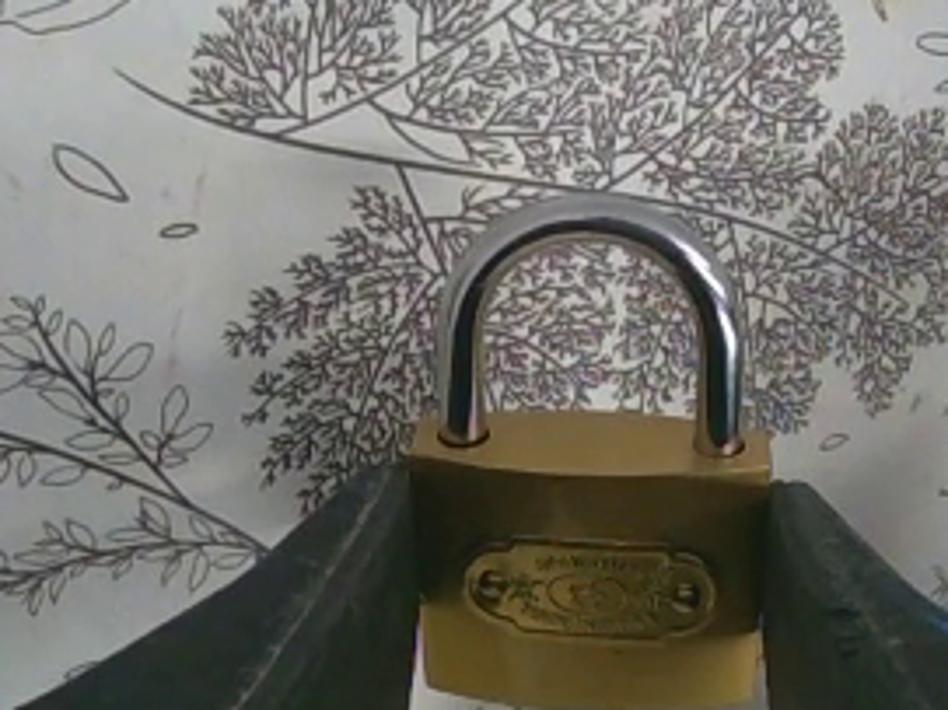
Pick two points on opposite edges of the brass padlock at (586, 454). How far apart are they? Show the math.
Real span ≈ 3.6 cm
Opposite edges: (411, 454), (767, 454)
Span in the image = 767 - 411 = 356 px
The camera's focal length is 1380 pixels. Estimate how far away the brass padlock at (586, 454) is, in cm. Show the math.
Depth = focal length · real span / span in the image = 1380 · 3.6 / 356 = 14.0 cm
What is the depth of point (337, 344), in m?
0.162
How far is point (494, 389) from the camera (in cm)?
17.7
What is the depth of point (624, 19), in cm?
17.0
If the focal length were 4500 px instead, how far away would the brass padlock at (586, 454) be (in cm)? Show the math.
Depth = focal length · real span / span in the image = 4500 · 3.6 / 356 = 45.5 cm
